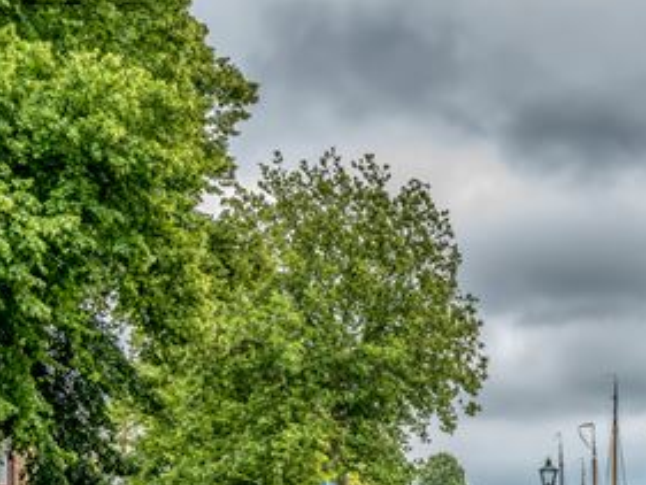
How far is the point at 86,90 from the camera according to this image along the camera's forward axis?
77.6 feet

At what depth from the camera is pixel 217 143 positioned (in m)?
36.6

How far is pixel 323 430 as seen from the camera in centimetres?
3923

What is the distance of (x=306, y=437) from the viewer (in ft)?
127

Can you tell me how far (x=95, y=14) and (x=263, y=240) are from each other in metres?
17.4

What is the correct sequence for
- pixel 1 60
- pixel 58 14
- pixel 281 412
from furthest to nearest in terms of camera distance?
pixel 281 412
pixel 58 14
pixel 1 60

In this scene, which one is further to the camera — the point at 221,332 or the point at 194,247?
the point at 221,332

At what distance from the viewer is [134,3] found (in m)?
29.2

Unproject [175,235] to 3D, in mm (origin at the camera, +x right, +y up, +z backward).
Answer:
(-2499, 101, -26497)

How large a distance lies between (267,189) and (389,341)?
647 centimetres

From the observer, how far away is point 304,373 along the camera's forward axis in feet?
133

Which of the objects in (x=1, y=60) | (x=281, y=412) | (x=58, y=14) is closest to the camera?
(x=1, y=60)

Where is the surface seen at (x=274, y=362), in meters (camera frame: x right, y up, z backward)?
(-1.26, -3.17, -40.09)

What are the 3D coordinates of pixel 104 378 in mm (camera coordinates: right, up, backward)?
(-4152, -2622, -29516)

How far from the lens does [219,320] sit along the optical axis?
39.6 meters

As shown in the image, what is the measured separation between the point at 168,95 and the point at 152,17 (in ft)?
13.4

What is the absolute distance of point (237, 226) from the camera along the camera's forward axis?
40943 millimetres

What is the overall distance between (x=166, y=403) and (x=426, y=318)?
14444mm

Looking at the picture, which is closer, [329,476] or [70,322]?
[70,322]

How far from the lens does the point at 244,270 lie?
129 feet

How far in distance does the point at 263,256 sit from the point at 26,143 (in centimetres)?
2015

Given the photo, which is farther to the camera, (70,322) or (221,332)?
(221,332)

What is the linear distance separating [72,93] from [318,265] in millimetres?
20467
